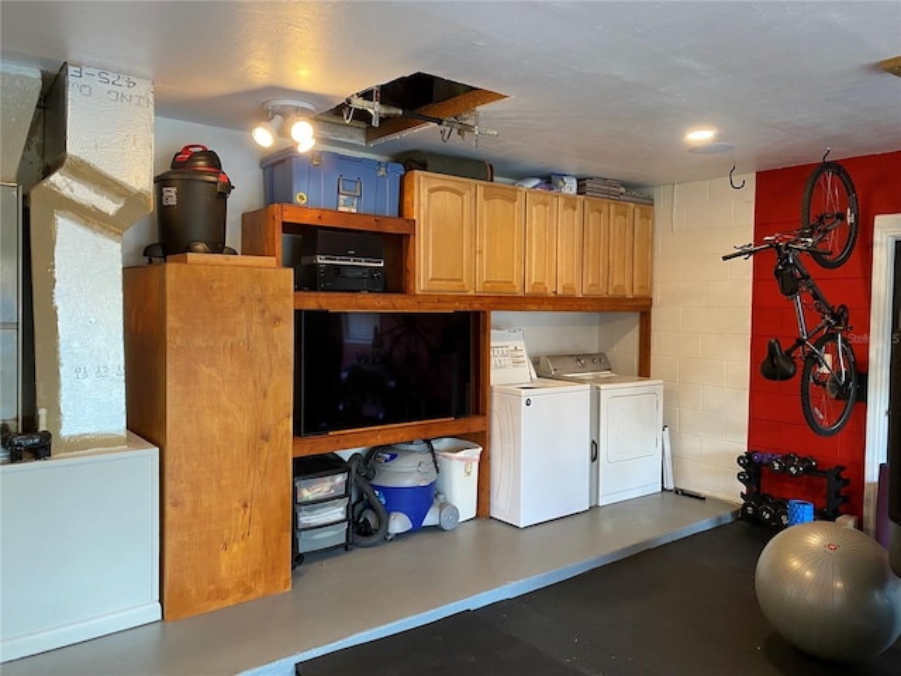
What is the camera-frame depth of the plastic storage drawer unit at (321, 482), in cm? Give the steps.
Edge pixels: (293, 477), (349, 477)
Physical size across the line of sight: about 32.1 cm
Apparent size = 349 - 293 = 56 px
Focal length: about 680 px
Distance from the camera = focal length * physical size / apparent size = 680 * 32.1 / 56 = 389.8 cm
